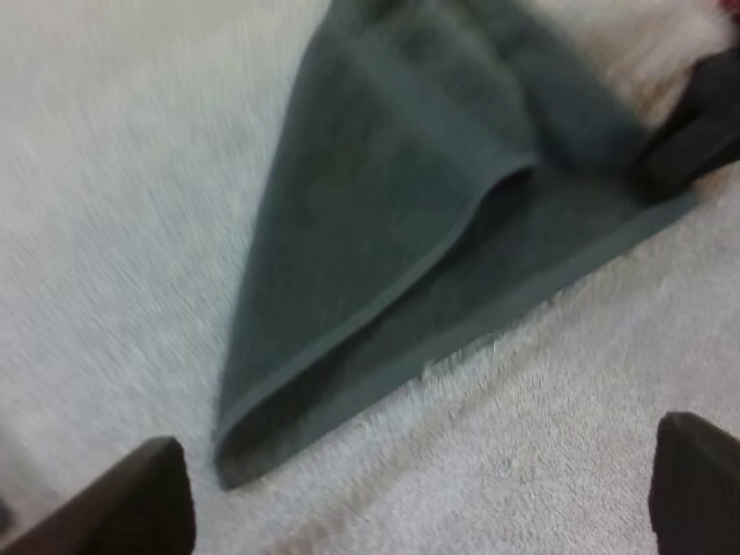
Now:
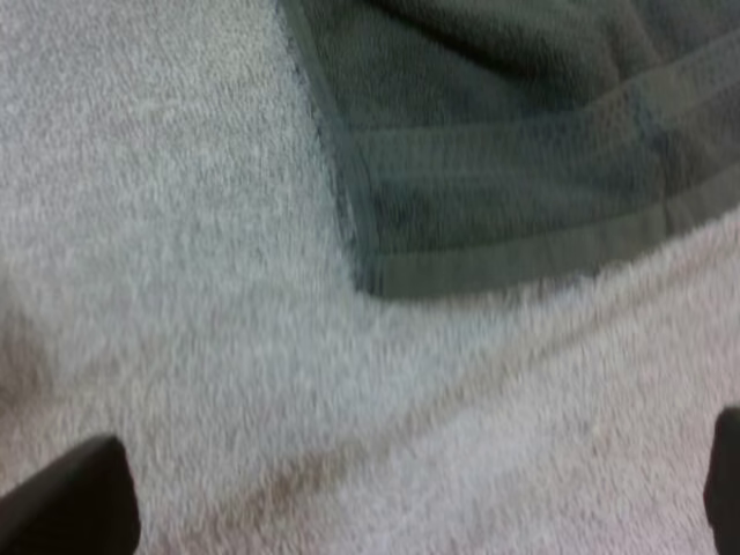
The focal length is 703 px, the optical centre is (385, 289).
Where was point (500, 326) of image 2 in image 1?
[419, 398]
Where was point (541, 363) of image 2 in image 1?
[461, 420]
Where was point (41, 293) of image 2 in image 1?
[62, 468]
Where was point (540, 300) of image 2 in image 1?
[450, 367]
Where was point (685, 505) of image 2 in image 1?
[614, 507]
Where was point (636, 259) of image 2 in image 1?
[528, 310]
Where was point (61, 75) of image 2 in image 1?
[46, 305]
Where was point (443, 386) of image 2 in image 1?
[380, 459]
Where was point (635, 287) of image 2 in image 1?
[532, 334]
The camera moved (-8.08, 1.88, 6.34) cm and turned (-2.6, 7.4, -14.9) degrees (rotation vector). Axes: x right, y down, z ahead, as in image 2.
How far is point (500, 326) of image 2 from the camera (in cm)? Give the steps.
Match in image 1: (419, 398)
Lens distortion: small
Corrected for the turn = (419, 398) rotated by (2.6, -7.4, 14.9) degrees = (304, 360)
Shift in x = 304 - 500 = -196 px
Pixels from centre = 304 - 385 = -81 px
Depth = (focal length * move right - pixels from centre * move ahead) / shift = (703 * (-8.08) - (-81) * 6.34) / (-196) = (-5680.24 - (-513.54)) / (-196) = -5166.7 / (-196) = 26.4 cm
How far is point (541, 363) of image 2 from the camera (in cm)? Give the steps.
Match in image 1: (461, 420)
Lens distortion: small
Corrected for the turn = (461, 420) rotated by (2.6, -7.4, 14.9) degrees = (339, 391)
Shift in x = 339 - 541 = -202 px
Pixels from centre = 339 - 385 = -46 px
Depth = (focal length * move right - pixels from centre * move ahead) / shift = (703 * (-8.08) - (-46) * 6.34) / (-202) = (-5680.24 - (-291.64)) / (-202) = -5388.6 / (-202) = 26.7 cm
